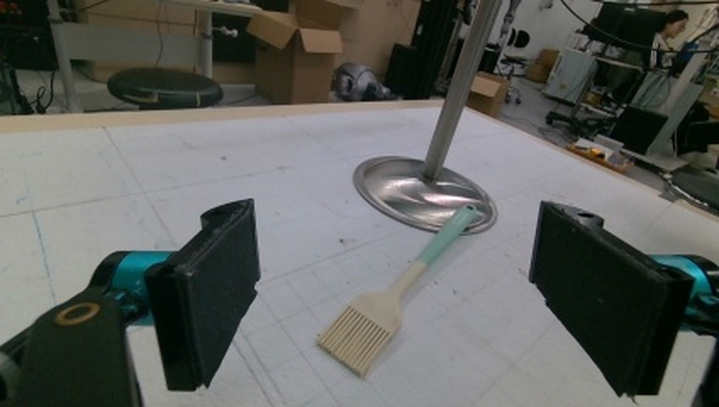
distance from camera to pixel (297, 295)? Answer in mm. ~226 millimetres
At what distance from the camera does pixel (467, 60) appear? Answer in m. ~0.309 metres
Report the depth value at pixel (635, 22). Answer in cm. ~286.1 centimetres
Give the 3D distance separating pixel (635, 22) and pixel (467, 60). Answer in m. ~3.531 metres
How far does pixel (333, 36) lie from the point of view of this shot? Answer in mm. ~2070 millimetres
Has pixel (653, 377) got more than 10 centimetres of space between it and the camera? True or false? false
